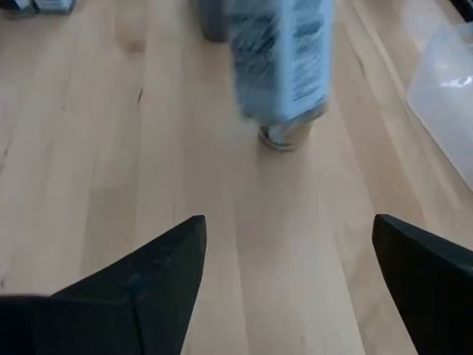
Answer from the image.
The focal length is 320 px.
[request] How far is the fingertip position from the grey bin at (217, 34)?
A) 65.6 centimeters
B) 39.0 centimeters
[reply] B
